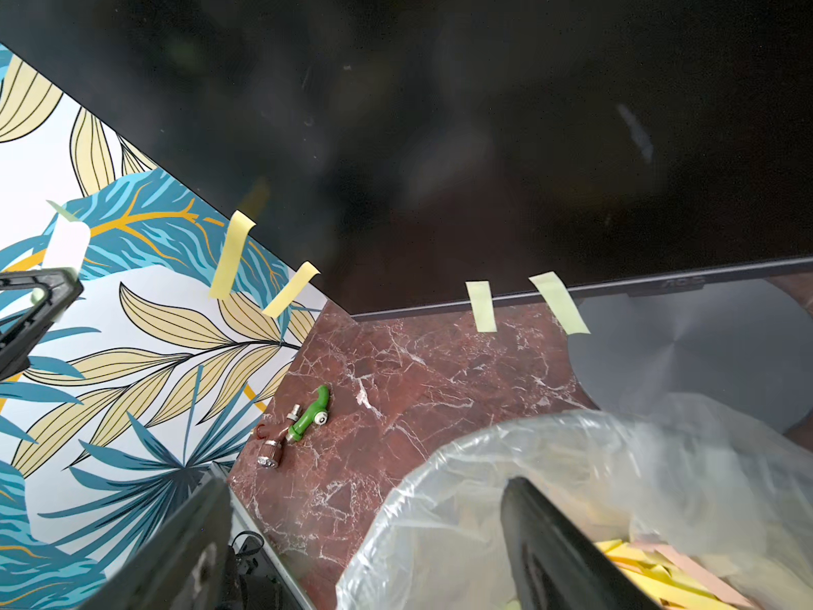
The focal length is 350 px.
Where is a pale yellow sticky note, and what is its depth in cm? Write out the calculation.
Location: (65, 246)
Edges: (51, 236), (89, 240)
Span in pixels = √((89 - 51)² + (240 - 236)²) = 38 px
Physical span ≈ 2.2 cm
Depth = focal length × physical span / span in pixels = 350 × 2.2 / 38 = 20.3 cm
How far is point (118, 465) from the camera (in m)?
0.61
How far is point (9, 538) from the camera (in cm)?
53.2
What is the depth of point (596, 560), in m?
0.07
